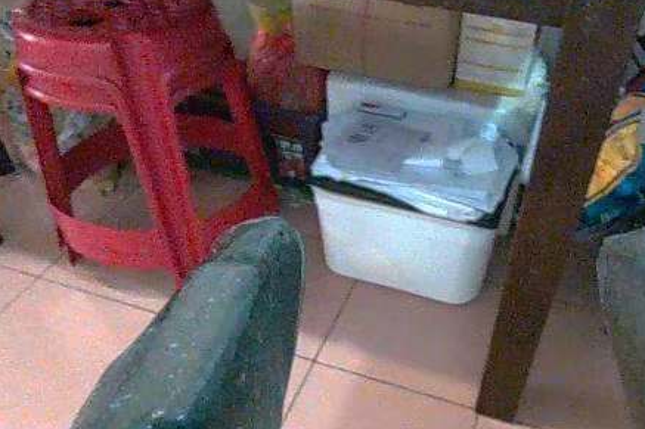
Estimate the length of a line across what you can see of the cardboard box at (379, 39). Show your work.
Real size ~ 29.4 cm
Edge pixels: (295, 26), (454, 51)
Size in the image = sqrt((454 - 295)**2 + (51 - 26)**2) = 161 px
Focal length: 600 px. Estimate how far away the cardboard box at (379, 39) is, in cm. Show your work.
Depth = focal length * real size / size in the image = 600 * 29.4 / 161 = 109.6 cm
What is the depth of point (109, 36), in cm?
83.3
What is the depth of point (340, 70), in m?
1.12
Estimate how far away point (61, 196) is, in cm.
103.5
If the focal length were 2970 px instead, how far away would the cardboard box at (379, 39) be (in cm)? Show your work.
Depth = focal length * real size / size in the image = 2970 * 29.4 / 161 = 542.3 cm
